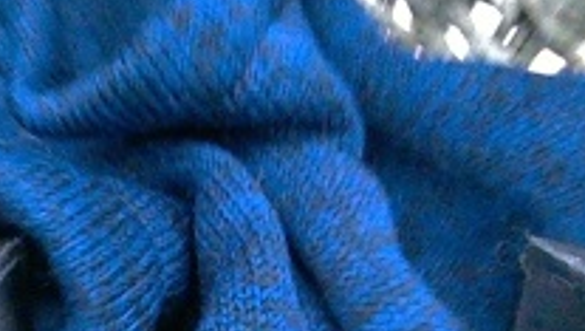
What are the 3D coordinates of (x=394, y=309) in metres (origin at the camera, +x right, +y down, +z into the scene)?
(0.014, 0.020, 0.085)

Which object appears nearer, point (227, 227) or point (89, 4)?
point (227, 227)

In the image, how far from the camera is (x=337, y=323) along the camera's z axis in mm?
88

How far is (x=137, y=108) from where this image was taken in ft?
0.30

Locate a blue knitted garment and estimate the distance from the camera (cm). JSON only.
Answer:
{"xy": [227, 176], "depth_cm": 9.1}

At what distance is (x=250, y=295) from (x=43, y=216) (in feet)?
0.10

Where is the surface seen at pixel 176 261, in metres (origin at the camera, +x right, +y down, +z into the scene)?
(-0.017, 0.014, 0.087)

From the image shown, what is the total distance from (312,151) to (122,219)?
32 mm

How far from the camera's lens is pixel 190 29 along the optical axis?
9.3 centimetres

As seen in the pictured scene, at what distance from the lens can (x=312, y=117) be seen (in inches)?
3.93

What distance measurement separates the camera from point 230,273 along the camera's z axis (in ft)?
0.28

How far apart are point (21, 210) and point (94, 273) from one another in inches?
0.55

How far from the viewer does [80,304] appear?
8.1cm

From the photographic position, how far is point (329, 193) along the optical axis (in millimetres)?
95

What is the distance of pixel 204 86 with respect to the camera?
0.304 feet
